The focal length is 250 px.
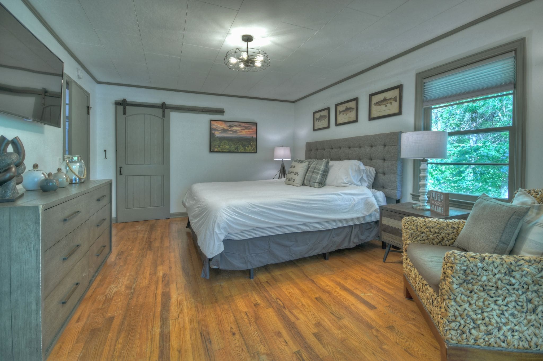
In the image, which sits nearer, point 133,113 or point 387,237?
point 387,237

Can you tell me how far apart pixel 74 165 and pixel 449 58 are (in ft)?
12.5

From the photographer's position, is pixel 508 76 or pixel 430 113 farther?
pixel 430 113

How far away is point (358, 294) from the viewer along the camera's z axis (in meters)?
2.03

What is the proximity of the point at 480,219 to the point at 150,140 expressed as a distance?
15.5 feet

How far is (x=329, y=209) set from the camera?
262 centimetres

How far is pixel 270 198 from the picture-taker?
2.39m

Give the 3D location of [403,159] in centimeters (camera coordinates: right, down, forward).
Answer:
(166, -26, 313)

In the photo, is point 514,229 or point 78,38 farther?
point 78,38

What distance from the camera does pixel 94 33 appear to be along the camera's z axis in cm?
257

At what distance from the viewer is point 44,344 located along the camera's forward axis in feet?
4.11

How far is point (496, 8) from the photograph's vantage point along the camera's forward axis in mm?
2145

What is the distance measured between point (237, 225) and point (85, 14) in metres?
2.36

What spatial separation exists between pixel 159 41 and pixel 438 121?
3231mm

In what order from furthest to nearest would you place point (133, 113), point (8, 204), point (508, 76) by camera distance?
1. point (133, 113)
2. point (508, 76)
3. point (8, 204)

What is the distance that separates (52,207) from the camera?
1.35 meters

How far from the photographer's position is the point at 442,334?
1239mm

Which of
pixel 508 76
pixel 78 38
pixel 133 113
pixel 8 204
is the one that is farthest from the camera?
pixel 133 113

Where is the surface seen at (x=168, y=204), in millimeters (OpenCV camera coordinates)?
(-1955, 464, 4699)

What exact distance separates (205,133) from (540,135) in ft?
15.0

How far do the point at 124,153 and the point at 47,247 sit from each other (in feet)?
11.5

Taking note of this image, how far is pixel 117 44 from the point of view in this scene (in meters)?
2.80

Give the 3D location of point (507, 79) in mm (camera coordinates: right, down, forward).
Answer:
(2076, -889, 2188)
